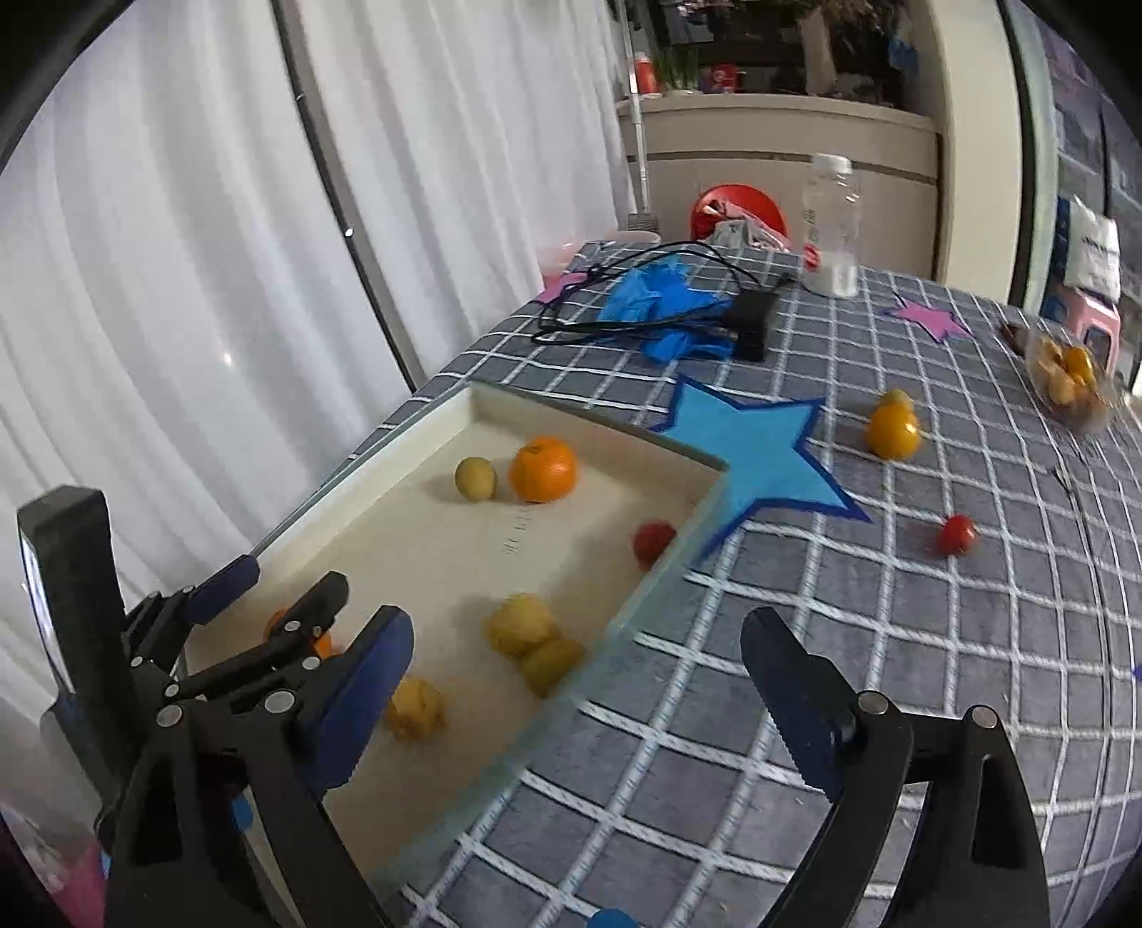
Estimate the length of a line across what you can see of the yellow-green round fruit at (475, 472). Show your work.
Real size ≈ 2.7 cm
Edge pixels: (475, 457), (475, 502)
Size in the image = 502 - 457 = 45 px
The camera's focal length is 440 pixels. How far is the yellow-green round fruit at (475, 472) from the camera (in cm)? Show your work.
Distance from the camera = focal length × real size / size in the image = 440 × 2.7 / 45 = 26.4 cm
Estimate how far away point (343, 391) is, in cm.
62.3
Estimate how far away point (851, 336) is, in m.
0.33
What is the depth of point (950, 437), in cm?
22.1
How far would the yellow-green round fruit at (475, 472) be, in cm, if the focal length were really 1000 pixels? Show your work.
Distance from the camera = focal length × real size / size in the image = 1000 × 2.7 / 45 = 60.0 cm
